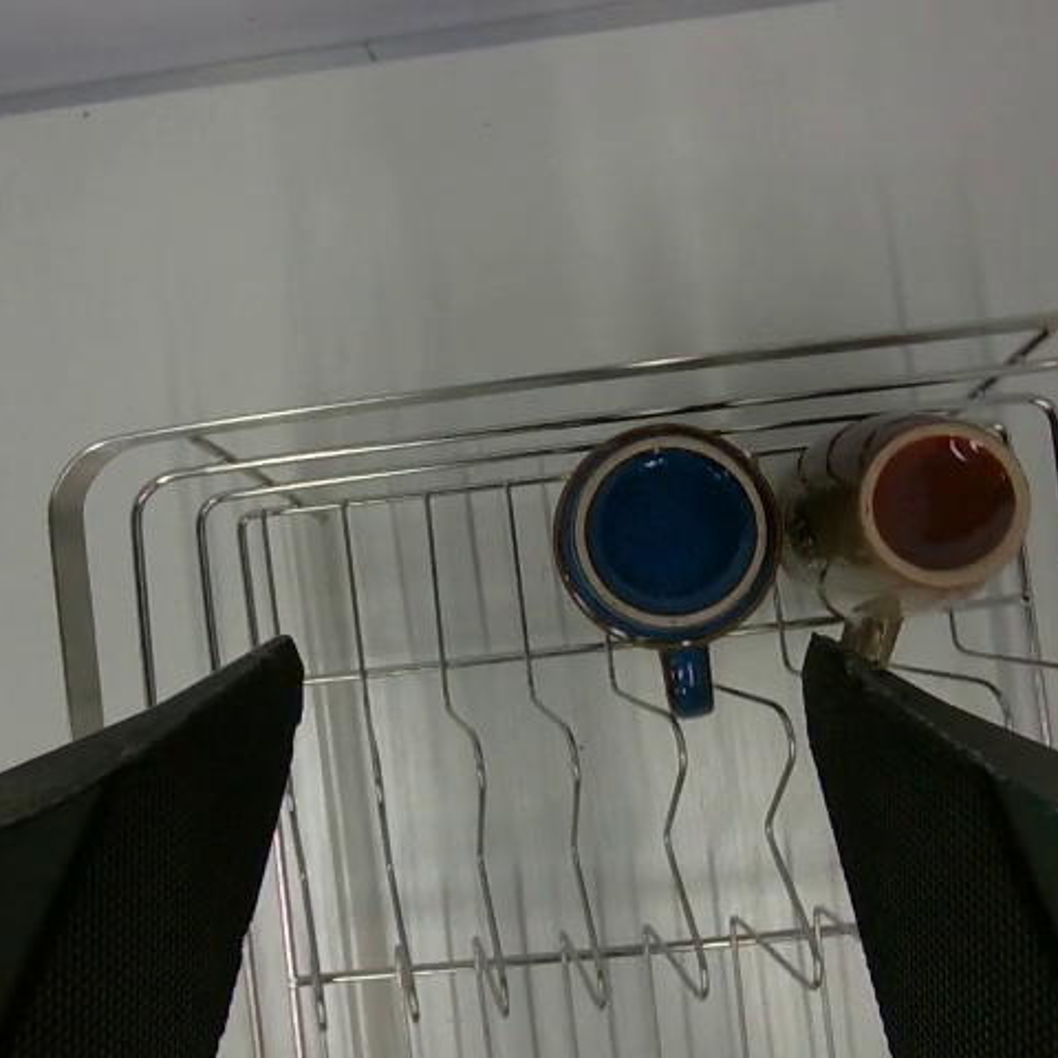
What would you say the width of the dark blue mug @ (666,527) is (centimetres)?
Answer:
Somewhere near 5.7 centimetres.
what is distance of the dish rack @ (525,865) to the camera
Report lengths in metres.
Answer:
I'd say 0.331 metres.
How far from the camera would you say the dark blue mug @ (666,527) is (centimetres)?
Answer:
Its depth is about 22.7 centimetres.
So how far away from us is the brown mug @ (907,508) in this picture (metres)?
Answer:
I'd estimate 0.216 metres.
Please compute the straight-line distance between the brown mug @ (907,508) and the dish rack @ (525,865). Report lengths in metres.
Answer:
Straight line: 0.203 metres.
